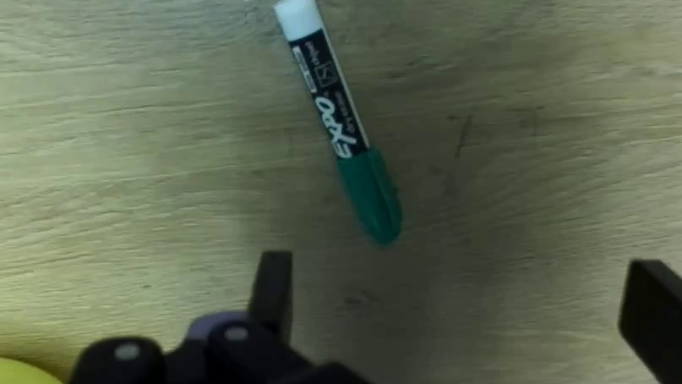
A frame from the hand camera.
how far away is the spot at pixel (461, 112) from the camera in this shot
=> About 310 millimetres
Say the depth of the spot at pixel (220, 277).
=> About 327 millimetres
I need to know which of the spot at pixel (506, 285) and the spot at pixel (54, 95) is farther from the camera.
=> The spot at pixel (506, 285)
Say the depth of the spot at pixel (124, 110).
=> About 293 millimetres
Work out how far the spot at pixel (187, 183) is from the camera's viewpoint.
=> About 308 millimetres
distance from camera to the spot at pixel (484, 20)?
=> About 296 millimetres
